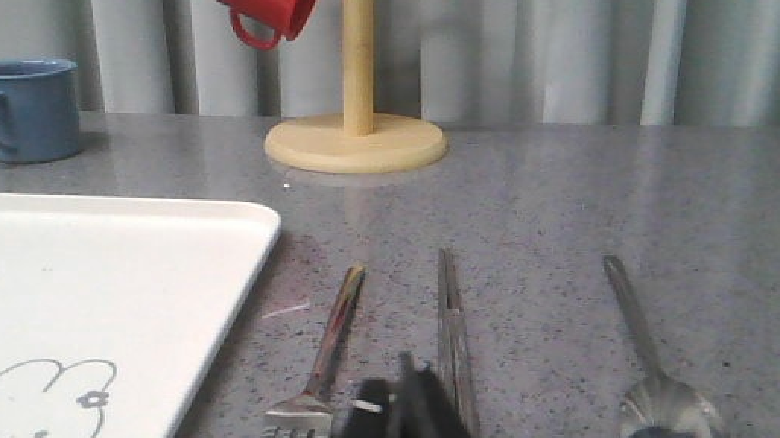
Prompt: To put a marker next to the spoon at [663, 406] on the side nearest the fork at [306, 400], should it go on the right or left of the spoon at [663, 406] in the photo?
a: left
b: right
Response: a

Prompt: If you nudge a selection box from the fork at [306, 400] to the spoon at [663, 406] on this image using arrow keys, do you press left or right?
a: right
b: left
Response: a

